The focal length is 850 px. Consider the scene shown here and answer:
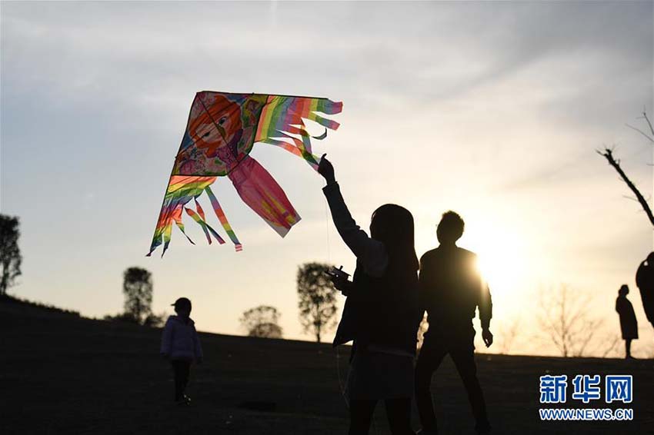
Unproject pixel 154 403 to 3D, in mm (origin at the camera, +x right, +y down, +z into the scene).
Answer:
(-2683, 2898, 13258)

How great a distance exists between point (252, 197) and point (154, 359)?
18168 mm

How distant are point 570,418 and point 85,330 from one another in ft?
79.6

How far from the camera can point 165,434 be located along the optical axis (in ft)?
32.3

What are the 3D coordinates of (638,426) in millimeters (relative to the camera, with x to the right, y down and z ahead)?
(3612, 2419, 9883)

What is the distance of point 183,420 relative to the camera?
11.0 metres

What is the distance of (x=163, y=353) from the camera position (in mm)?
13250

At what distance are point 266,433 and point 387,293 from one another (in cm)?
537

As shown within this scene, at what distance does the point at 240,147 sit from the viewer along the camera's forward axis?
664 centimetres

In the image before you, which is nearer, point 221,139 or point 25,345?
point 221,139

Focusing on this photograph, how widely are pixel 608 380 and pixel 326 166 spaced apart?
10949 mm

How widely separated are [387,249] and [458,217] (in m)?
3.75

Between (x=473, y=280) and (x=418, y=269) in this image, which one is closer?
(x=418, y=269)

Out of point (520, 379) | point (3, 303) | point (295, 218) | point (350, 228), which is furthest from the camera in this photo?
point (3, 303)

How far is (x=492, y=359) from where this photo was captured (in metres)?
25.6

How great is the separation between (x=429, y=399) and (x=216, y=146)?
356cm

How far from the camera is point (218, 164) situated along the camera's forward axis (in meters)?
6.69

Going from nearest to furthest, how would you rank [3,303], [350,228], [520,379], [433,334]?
[350,228], [433,334], [520,379], [3,303]

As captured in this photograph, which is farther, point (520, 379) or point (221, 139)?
point (520, 379)

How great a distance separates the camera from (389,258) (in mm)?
5223

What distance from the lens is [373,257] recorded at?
5023 mm

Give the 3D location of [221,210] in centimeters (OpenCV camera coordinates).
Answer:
(-83, -5, 670)

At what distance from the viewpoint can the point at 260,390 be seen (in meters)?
15.9
